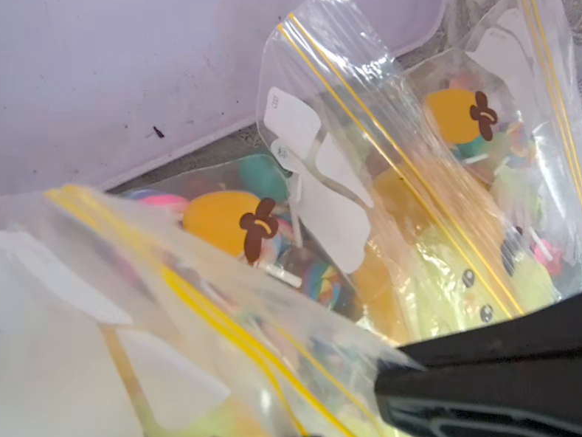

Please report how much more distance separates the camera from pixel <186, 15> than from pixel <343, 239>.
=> Roughly 3.9 cm.
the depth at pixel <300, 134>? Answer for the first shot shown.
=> Roughly 17.7 cm.
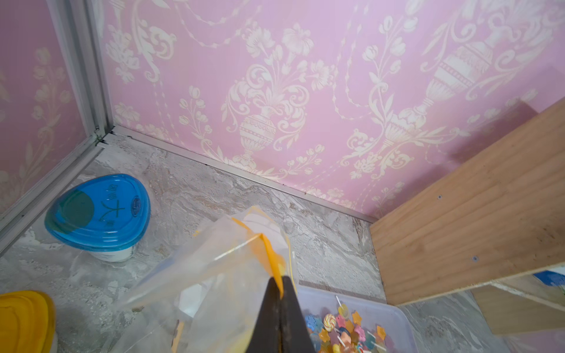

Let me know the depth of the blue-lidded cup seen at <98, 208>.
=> Roughly 24.4 cm.
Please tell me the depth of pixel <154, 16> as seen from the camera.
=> Roughly 31.7 cm.
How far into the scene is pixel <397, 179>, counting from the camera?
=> Roughly 53.7 cm.
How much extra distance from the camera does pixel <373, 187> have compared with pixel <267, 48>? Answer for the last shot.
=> Roughly 22.3 cm.
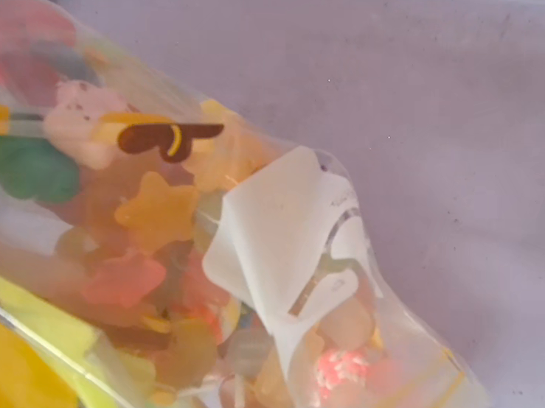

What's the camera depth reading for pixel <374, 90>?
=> Roughly 23.1 cm.
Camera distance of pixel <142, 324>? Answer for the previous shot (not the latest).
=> Roughly 27.2 cm.
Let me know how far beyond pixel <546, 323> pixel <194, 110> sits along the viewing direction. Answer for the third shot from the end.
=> Roughly 11.6 cm.
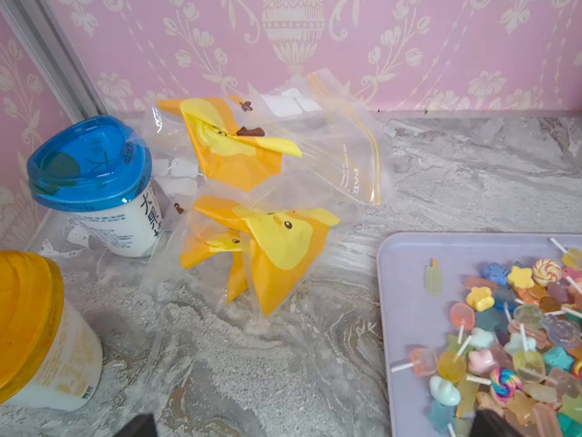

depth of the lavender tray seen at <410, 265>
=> Roughly 33.2 cm.
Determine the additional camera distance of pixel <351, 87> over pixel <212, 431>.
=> Roughly 24.5 cm.
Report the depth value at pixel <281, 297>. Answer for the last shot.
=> Roughly 28.8 cm.
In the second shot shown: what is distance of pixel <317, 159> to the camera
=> Roughly 50.2 cm.
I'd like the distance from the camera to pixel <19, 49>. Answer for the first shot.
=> Roughly 18.8 cm.
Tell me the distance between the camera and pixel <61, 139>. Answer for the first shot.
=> Roughly 19.3 cm.
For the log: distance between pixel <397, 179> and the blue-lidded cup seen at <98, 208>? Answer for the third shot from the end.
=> Roughly 61.8 cm.
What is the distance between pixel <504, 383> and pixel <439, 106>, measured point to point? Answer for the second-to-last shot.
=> Roughly 11.3 cm.
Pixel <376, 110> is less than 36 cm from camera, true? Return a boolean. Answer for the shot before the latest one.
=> True
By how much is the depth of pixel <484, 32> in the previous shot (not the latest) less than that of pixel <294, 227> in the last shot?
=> 7.5 cm.
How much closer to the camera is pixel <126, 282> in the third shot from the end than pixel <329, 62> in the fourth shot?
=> 19.0 cm.
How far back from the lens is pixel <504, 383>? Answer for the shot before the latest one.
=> Roughly 18.4 cm.
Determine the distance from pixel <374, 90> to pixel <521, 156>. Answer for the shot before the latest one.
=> Roughly 7.2 cm.
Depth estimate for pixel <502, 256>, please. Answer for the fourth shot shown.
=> Roughly 33.0 cm.
